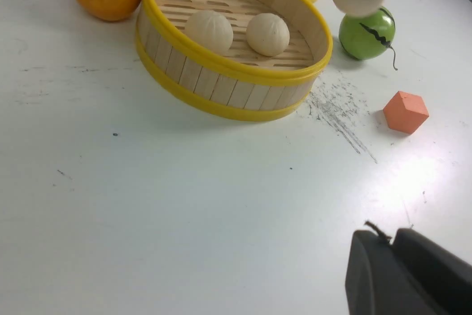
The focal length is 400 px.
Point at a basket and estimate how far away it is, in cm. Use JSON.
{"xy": [244, 86], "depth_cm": 40.7}
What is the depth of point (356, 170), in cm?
45.4
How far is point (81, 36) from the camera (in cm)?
44.5
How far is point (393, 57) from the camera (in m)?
0.645
